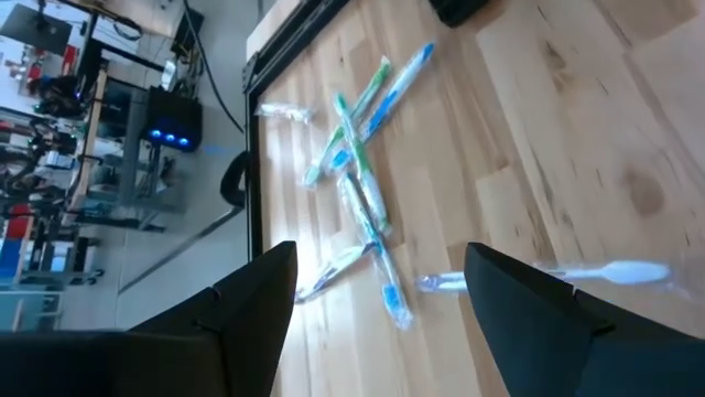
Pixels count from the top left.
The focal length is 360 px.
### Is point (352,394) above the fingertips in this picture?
no

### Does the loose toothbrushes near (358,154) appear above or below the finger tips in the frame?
above

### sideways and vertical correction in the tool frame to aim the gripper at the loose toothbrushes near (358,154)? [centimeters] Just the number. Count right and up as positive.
-0.7, -3.6

